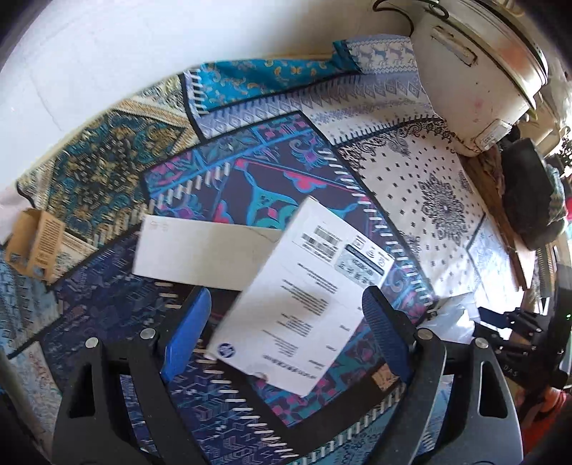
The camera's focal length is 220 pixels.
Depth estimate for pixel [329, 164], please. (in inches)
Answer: I'd say 8.7 inches.
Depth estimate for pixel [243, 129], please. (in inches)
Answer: I'd say 8.6 inches.
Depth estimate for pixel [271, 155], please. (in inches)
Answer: I'd say 8.4 inches.
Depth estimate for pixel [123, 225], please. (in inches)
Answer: I'd say 6.3 inches.
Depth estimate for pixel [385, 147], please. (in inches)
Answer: I'd say 10.0 inches.
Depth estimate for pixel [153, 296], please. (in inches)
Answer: I'd say 5.8 inches.
